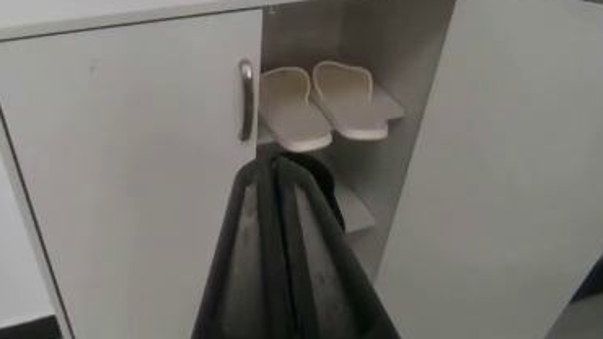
what is distance of the spot at pixel (343,87) to the camera
Report lengths in cm. Tell me briefly. About 72.6 cm from the camera.
Who is nearer to the camera, the spot at pixel (418,31) or the spot at pixel (23,137)? Tell me briefly. I'd say the spot at pixel (23,137).
depth from camera for the spot at pixel (492,74)
Report lengths in cm. Tell me briefly. 61.6 cm.
